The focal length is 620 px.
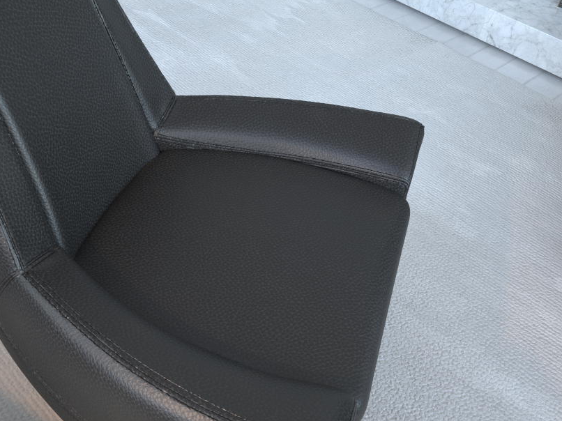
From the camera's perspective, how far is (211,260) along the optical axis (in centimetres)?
104

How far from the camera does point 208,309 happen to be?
38.0 inches

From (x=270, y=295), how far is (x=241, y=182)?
0.28m

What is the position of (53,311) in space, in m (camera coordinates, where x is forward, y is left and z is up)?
(0.85, 0.31, -0.14)

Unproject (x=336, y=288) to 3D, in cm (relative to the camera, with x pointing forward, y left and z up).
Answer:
(102, -9, -13)

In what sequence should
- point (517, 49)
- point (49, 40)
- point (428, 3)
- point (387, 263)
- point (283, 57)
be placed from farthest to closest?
point (428, 3) → point (517, 49) → point (283, 57) → point (387, 263) → point (49, 40)

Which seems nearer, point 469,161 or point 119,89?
point 119,89

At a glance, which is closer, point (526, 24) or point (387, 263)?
point (387, 263)

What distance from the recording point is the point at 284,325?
0.96 m

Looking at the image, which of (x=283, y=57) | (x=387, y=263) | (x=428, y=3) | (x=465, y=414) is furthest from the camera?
(x=428, y=3)

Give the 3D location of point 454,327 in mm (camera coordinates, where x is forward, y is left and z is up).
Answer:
(1461, -407, -273)

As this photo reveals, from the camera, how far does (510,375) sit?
4.52 ft

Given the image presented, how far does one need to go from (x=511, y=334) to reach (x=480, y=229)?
1.20 ft

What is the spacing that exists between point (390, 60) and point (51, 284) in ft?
6.02

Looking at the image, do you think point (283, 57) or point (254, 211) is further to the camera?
point (283, 57)

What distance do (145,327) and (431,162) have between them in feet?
4.31

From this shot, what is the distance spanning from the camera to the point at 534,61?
2.51m

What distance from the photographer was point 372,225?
3.78ft

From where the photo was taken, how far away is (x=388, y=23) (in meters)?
2.67

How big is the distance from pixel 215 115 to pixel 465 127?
1.16 meters

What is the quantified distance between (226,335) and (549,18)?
2223mm

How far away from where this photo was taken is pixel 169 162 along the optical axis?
48.6 inches

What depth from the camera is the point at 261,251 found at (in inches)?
41.8
